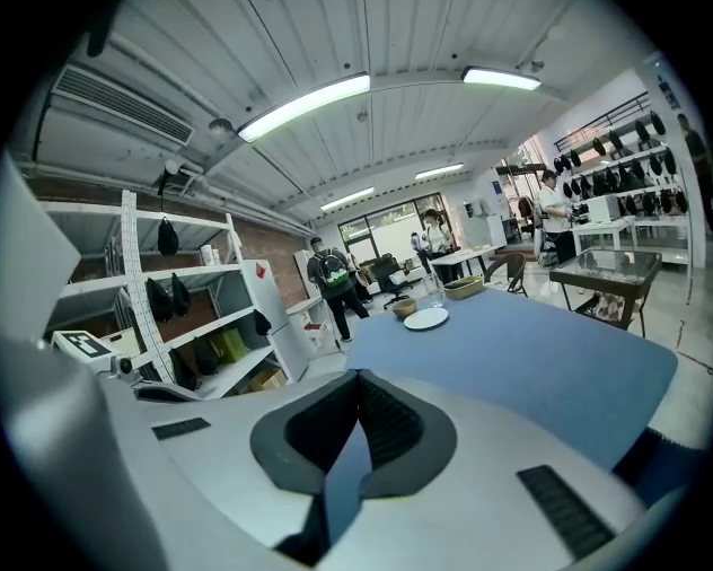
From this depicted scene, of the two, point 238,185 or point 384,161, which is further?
point 384,161

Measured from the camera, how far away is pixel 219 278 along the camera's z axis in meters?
1.540

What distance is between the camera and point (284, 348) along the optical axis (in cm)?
180.6

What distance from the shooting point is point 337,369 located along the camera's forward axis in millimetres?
1887

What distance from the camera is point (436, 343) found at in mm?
420

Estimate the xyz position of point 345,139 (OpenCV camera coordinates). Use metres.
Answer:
(-0.160, -2.135, 2.044)

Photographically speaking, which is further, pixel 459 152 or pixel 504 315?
pixel 459 152

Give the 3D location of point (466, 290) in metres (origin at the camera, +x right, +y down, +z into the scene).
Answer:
(0.445, 0.020, 0.620)

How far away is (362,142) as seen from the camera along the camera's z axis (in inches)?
87.35

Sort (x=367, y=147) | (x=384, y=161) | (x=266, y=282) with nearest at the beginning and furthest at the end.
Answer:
(x=266, y=282) < (x=367, y=147) < (x=384, y=161)

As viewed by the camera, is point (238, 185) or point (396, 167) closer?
point (238, 185)

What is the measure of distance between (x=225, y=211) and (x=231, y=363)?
216.2 cm

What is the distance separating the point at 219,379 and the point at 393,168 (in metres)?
4.014

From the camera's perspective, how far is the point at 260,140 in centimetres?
152.5

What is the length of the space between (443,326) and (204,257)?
169.6cm

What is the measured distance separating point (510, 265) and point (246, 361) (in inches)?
109.00

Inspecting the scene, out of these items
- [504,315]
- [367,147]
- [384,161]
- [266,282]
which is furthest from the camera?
[384,161]

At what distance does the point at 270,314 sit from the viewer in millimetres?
1763

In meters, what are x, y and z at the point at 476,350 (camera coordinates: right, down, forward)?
(0.270, 0.146, 0.323)

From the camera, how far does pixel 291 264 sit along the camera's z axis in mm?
3866

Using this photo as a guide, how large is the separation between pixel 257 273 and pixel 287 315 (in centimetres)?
64.5

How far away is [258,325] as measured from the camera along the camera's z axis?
4.665ft

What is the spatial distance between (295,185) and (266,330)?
102.85 inches
